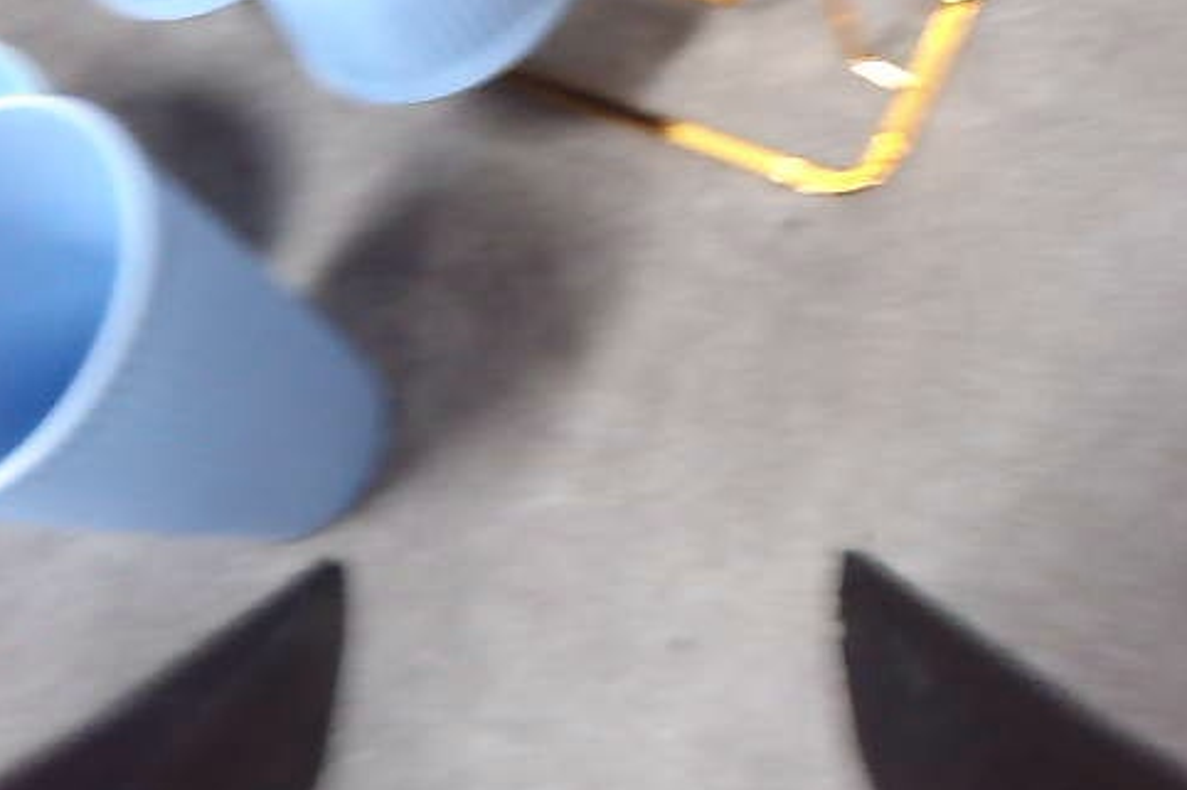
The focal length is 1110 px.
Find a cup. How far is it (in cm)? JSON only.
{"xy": [33, 340], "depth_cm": 26.8}
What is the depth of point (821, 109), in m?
0.280
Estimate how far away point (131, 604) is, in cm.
29.9
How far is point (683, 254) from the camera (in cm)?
27.9
